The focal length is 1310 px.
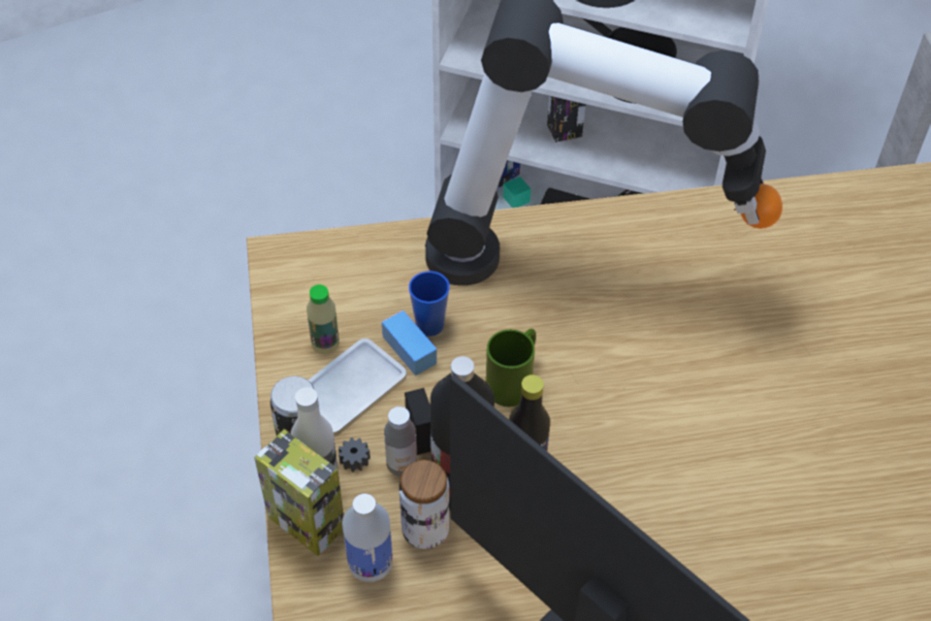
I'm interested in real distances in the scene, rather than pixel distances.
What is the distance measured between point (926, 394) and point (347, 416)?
3.000 ft

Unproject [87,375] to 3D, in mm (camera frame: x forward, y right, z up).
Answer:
(3171, -915, -159)

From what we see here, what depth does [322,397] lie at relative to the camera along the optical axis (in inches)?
80.94

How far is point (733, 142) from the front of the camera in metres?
1.840

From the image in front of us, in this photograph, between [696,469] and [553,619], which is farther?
[696,469]

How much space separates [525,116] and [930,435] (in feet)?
5.267

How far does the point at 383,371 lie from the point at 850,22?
8.253ft

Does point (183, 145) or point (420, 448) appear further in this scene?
point (183, 145)

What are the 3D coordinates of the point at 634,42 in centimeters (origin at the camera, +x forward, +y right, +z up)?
(310.1, 40.1, 63.5)

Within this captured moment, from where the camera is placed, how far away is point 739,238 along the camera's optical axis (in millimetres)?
2271

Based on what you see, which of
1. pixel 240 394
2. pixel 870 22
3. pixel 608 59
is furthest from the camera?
pixel 870 22

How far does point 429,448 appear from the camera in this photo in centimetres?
199.0

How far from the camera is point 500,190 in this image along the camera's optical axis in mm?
3536

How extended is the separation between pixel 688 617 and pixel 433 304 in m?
0.759

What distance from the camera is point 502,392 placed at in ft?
6.636

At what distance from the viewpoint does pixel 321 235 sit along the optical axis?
2267 millimetres

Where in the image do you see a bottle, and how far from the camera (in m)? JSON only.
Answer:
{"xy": [322, 320], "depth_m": 2.042}

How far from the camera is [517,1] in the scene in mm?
1819
